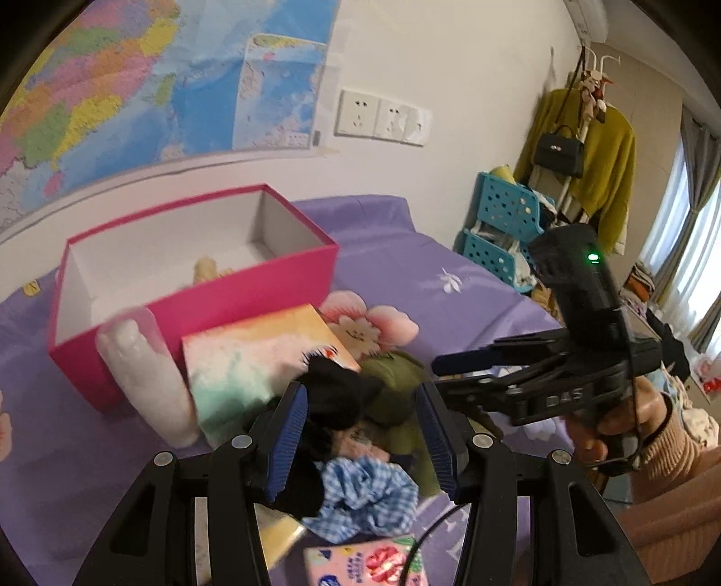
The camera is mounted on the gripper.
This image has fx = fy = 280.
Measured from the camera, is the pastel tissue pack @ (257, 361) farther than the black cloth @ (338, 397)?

yep

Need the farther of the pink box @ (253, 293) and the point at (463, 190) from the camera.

the point at (463, 190)

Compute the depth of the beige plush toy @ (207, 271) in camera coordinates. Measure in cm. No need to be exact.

Depth: 23 centimeters.

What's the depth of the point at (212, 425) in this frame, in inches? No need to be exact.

About 6 inches.

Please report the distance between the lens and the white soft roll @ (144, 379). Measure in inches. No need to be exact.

I'd estimate 5 inches.

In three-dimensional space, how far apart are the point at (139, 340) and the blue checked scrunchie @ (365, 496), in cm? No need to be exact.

17 centimeters

